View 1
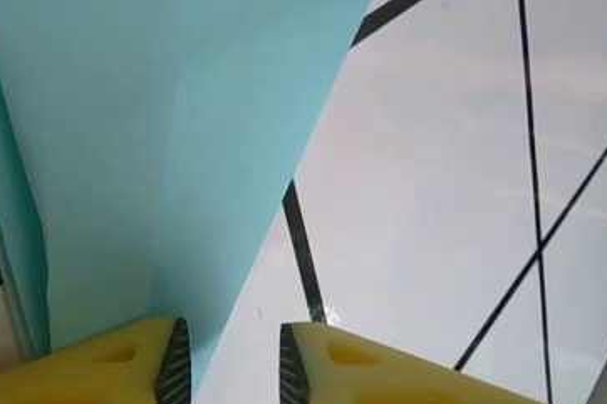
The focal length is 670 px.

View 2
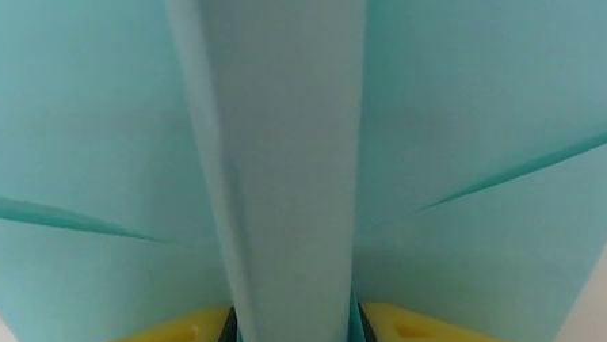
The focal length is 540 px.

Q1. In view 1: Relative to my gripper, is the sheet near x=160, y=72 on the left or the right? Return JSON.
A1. {"result": "left"}

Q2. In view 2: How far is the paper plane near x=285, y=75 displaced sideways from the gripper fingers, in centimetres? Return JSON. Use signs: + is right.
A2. {"right_cm": -0.2}

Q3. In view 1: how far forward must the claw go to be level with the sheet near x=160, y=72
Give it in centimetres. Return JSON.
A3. {"result_cm": 1.5}

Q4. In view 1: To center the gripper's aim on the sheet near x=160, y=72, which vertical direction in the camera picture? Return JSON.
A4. {"result": "up"}

